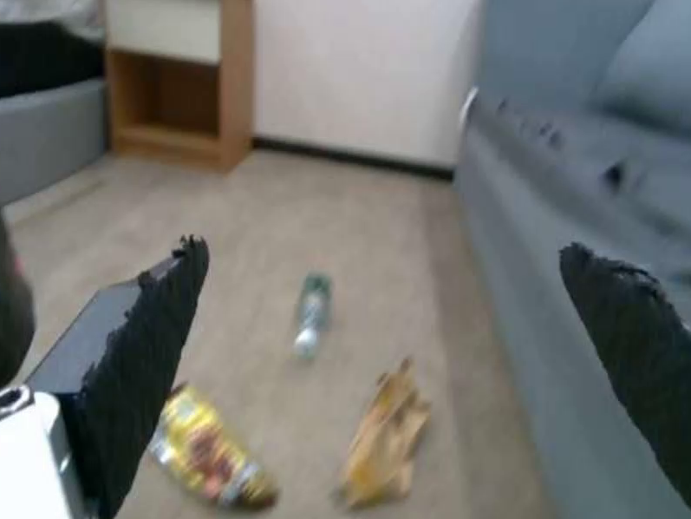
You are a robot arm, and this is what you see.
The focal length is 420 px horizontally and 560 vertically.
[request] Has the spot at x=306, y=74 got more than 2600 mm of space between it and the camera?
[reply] nope
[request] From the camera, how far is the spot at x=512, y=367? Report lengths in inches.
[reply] 28.8 in from the camera.
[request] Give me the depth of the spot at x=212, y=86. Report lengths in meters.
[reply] I'd say 1.629 m.
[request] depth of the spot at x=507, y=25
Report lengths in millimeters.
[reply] 1385 mm, roughly.
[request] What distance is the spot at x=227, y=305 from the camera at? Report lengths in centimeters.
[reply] The camera is 83.3 cm from the spot at x=227, y=305.
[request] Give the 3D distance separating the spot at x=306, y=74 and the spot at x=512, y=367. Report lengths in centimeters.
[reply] Best guess: 122.0 cm.
